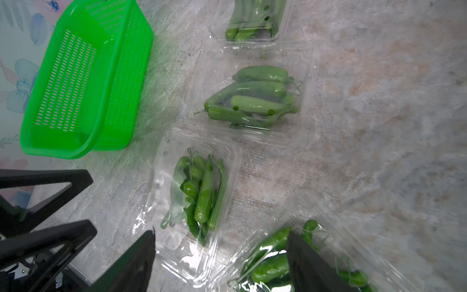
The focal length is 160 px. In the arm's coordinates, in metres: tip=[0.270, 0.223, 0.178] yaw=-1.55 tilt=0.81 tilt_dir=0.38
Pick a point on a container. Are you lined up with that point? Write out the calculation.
Container: at (292, 56)
Spot straight below the gripper: (262, 213)
Gap right in the picture ≈ 0.066 m
Gap up in the picture ≈ 0.240 m
Picture right, in the arm's axes = (cos(yaw), sin(yaw)) = (cos(-1.55), sin(-1.55)) = (0.021, -1.000)
Picture up, in the arm's axes = (-sin(yaw), cos(yaw)) = (1.000, 0.021)
Move = gap right * picture right + gap up * picture up = 0.066 * (0.021, -1.000) + 0.240 * (1.000, 0.021) = (0.241, -0.061) m
Target = tip + move = (0.270, 0.223) + (0.241, -0.061) = (0.511, 0.162) m
Distance to move = sqrt(0.241^2 + (-0.061)^2) = 0.249 m
Lined up (within 0.02 m)? 0.249 >= 0.02, so no
